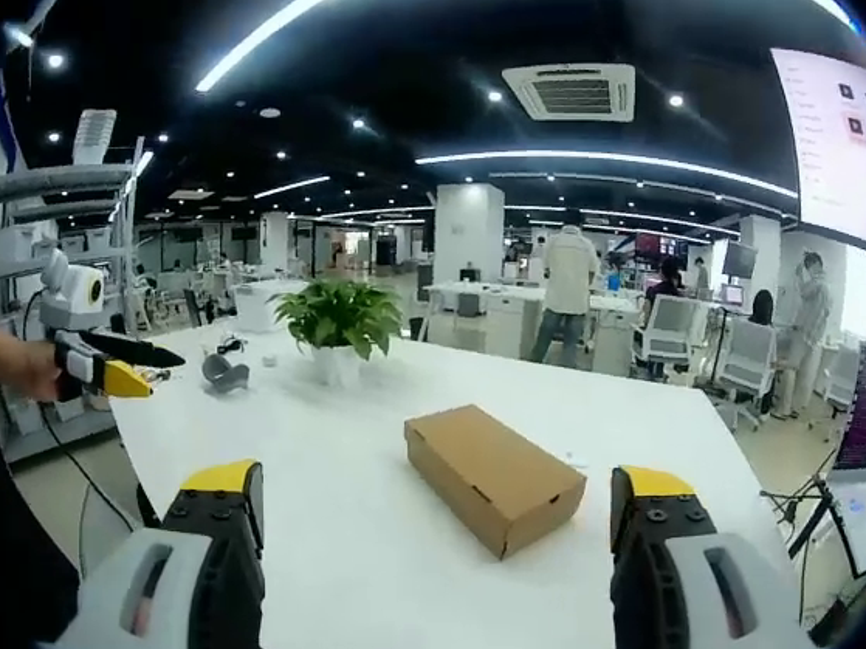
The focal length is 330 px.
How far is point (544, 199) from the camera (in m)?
5.892
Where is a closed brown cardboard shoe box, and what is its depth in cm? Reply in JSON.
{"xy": [494, 474], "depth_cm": 42.3}
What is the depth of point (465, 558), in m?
0.362
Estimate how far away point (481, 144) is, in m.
3.784
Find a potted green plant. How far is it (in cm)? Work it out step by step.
Position in the image: (336, 321)
Edges: (307, 344), (378, 290)
Size in the image = √((378 − 307)² + (344 − 290)²) = 89 px
Physical size ≈ 25.7 cm
Depth = focal length × physical size ÷ size in the image = 330 × 25.7 ÷ 89 = 95.3 cm
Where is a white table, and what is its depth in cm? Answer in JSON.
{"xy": [372, 564], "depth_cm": 34.4}
